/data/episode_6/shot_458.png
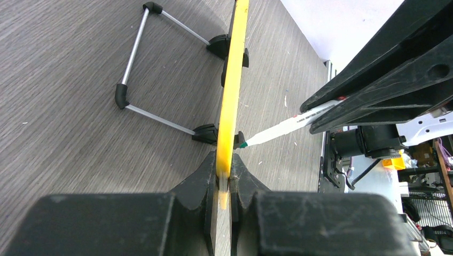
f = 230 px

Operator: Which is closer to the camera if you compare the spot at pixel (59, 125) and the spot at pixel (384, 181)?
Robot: The spot at pixel (59, 125) is nearer.
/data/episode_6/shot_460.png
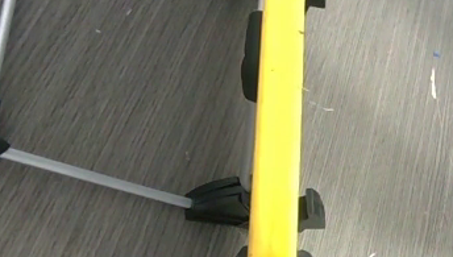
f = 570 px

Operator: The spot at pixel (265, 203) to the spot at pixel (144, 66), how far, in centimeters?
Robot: Somewhere around 22.6 cm.
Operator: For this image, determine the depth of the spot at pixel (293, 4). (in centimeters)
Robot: The spot at pixel (293, 4) sits about 8.0 cm away.
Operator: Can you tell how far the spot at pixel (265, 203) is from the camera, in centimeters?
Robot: I'd estimate 7.1 cm.
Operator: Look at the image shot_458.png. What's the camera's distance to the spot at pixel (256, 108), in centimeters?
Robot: Maybe 39.8 cm.
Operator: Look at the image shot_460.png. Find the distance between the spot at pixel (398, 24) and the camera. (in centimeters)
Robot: Somewhere near 43.4 cm.
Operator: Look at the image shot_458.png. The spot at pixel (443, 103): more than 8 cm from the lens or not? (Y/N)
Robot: Y
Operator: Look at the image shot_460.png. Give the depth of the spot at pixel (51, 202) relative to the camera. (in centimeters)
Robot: The camera is 24.0 cm from the spot at pixel (51, 202).
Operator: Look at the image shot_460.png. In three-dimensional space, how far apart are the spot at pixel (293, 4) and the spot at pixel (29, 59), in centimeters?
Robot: That's roughly 19.9 cm.
